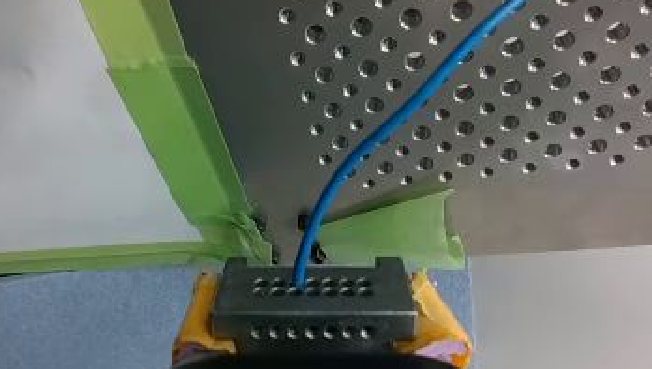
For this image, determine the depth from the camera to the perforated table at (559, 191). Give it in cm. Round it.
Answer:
30 cm
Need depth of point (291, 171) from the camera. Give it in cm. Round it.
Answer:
30 cm
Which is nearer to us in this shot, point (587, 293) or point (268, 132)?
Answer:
Point (268, 132)
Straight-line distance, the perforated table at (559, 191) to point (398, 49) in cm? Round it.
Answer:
12 cm
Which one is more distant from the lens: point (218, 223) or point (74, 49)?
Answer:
Point (218, 223)
